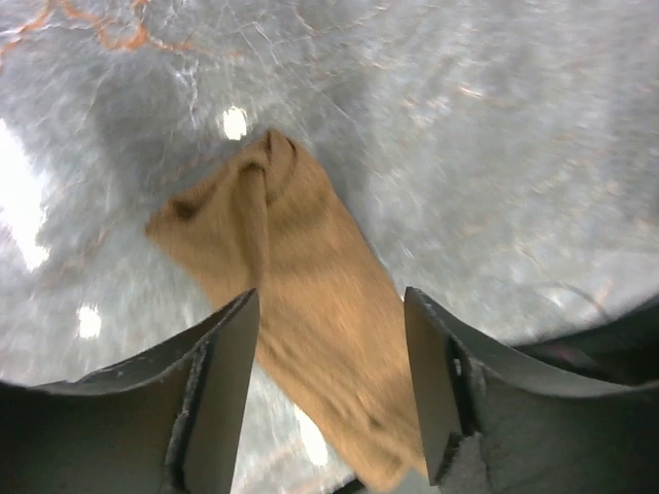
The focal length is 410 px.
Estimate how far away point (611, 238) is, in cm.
35.7
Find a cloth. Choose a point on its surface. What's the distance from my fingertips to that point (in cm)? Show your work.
Where the fingertips would meet: at (330, 299), depth ≈ 14.9 cm
Cloth: at (300, 298), depth ≈ 20.1 cm
Ahead = object depth - fingertip depth = 20.1 - 14.9 = 5.2 cm
Right of the fingertips ≈ -1.6 cm
Down from the fingertips ≈ 0.6 cm
Straight-line distance = √(ahead² + right² + down²) = √(5.2² + (-1.6)² + 0.6²) = 5.5 cm
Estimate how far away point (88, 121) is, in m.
0.15
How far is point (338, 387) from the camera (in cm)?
22.8
